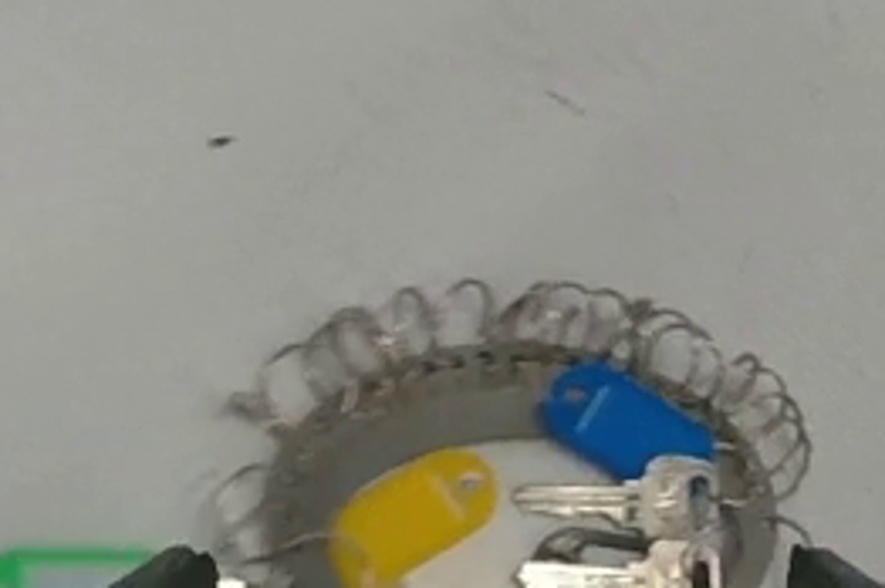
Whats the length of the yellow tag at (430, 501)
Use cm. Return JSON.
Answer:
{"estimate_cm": 4.3}
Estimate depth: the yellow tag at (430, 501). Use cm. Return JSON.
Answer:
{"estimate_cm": 31.2}
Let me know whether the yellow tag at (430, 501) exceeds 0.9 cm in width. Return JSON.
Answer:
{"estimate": true}
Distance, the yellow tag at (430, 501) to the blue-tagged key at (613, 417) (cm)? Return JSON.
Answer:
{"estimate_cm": 5.3}
